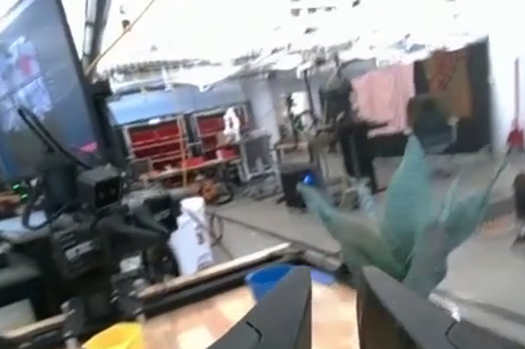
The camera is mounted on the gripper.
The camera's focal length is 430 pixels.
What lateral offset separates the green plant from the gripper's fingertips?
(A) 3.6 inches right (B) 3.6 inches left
(A)
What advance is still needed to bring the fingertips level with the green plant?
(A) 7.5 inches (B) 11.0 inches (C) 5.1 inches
(B)
